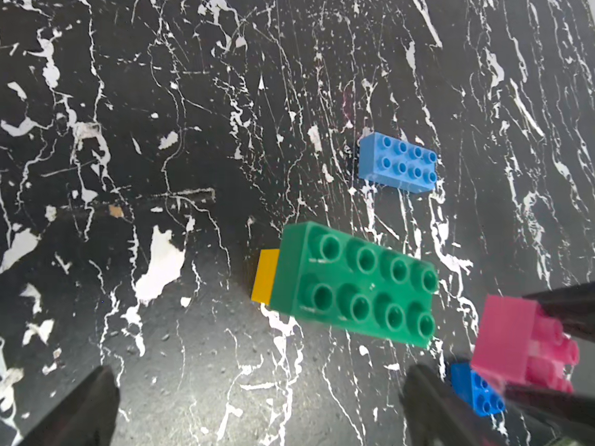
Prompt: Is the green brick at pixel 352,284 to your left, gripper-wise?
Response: No.

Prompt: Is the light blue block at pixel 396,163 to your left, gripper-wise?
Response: No.

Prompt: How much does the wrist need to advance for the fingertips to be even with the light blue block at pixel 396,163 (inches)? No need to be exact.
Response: 7 inches.

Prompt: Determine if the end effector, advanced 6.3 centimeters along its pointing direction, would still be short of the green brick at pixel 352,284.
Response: No.

